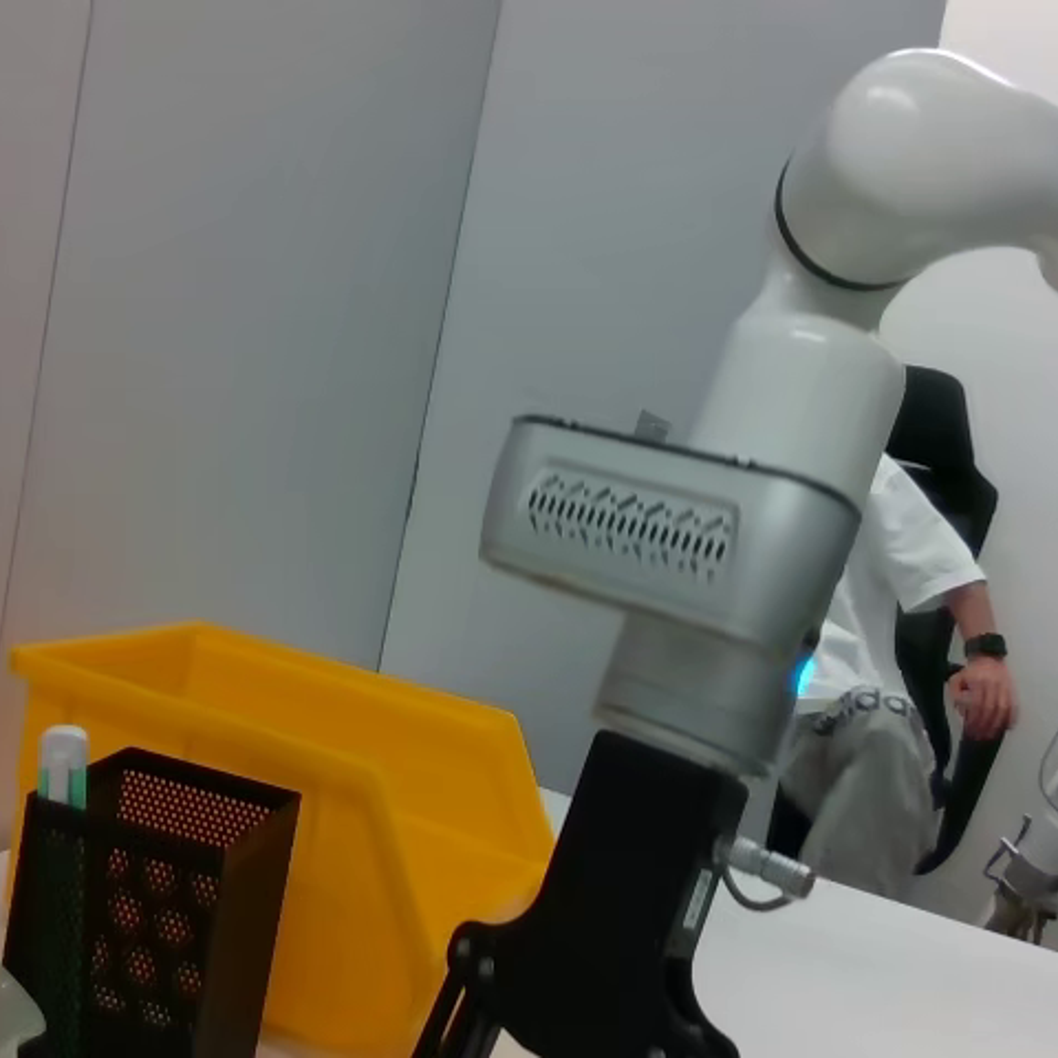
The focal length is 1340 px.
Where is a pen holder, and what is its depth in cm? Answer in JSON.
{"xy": [146, 904], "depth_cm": 42.8}
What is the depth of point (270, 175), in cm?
76.9
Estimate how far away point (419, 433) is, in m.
1.03
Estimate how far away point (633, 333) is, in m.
1.06
